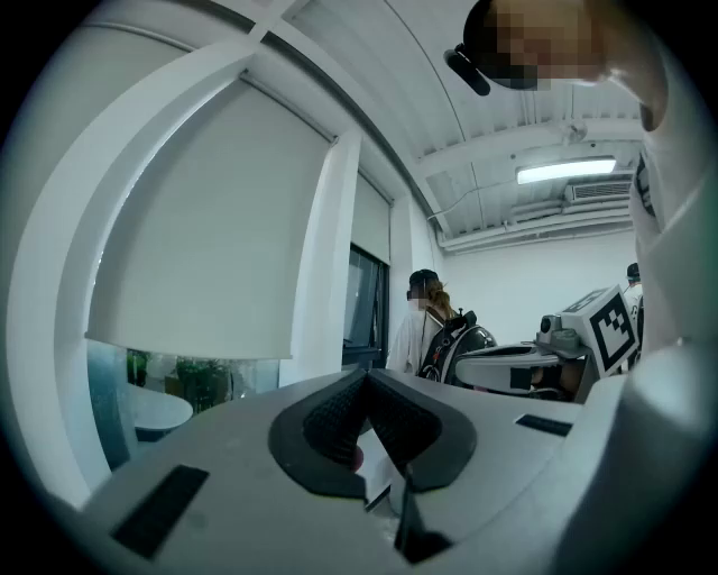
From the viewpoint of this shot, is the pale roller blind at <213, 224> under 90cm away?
Yes.
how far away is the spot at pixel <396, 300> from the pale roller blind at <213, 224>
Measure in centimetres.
117.0cm.
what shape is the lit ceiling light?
It's a long, thin rectangle.
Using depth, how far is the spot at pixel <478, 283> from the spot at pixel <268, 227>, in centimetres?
248.3cm.
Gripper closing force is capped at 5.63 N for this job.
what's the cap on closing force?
Closing force is capped at 5.63 N.
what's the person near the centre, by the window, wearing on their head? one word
Cap
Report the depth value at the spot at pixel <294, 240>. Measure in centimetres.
69.9cm.
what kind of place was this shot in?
indoor room with white walls
